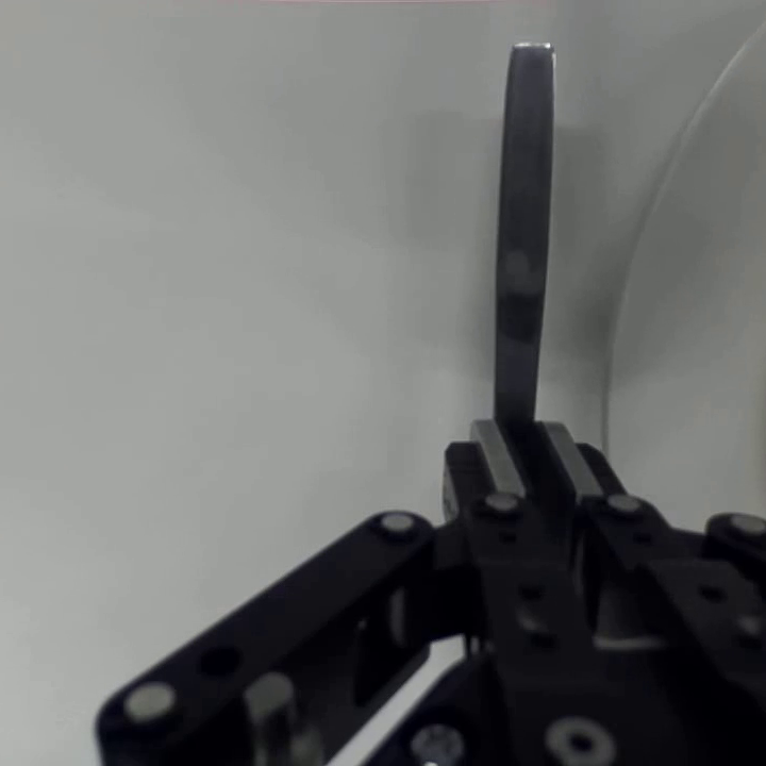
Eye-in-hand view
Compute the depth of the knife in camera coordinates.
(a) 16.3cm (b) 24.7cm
a

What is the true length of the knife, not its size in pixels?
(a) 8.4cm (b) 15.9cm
a

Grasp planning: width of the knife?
1.2cm

